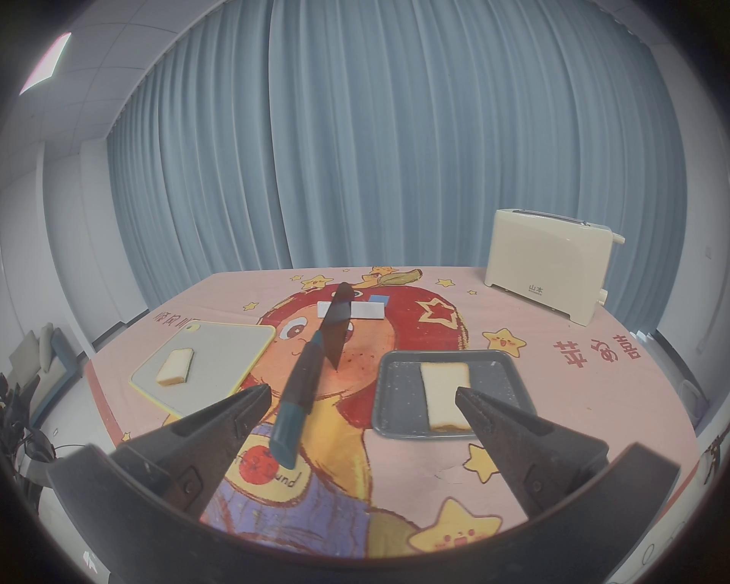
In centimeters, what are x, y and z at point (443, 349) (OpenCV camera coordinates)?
(9.5, 7.0, 22.6)

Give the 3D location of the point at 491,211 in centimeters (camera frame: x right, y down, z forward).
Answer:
(58.7, -38.1, 79.2)

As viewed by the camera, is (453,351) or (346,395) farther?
(453,351)

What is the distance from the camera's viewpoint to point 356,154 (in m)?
0.801

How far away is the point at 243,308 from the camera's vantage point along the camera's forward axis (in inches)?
15.63

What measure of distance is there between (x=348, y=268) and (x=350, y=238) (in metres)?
0.530

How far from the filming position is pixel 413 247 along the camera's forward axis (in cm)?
95.3

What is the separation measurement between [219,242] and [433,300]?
4.991ft

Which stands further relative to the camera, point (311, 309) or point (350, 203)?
point (350, 203)

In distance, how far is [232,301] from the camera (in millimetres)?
435

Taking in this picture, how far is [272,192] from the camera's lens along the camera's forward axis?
0.962 metres

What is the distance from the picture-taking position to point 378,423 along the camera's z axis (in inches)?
6.13

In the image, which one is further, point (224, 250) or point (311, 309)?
point (224, 250)

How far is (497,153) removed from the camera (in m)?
0.668

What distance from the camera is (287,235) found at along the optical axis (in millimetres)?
1032

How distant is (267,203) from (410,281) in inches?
37.83

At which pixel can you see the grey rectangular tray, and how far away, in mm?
(502,377), 184 mm

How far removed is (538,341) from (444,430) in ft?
0.652
